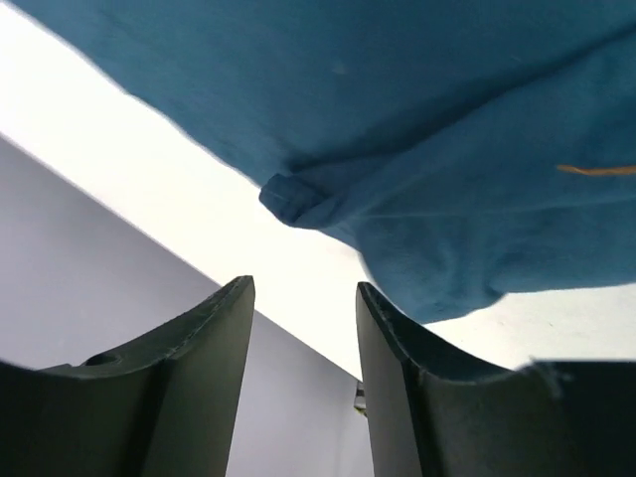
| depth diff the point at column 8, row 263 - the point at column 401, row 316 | 151 millimeters |
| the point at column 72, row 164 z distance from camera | 233 millimeters |
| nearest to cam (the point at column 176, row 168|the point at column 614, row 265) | the point at column 614, row 265 |
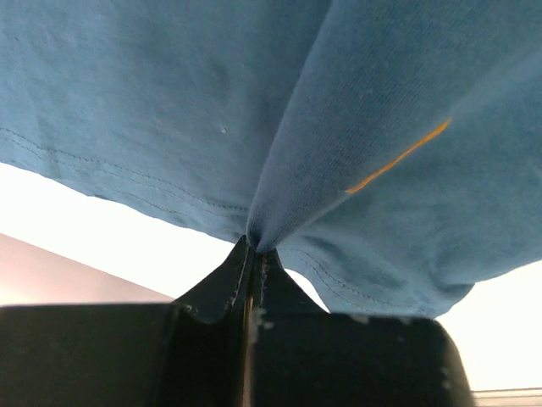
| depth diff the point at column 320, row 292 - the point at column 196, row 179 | 50 millimeters |
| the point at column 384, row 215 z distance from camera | 130 millimeters |
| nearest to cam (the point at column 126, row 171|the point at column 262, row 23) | the point at column 262, row 23 |
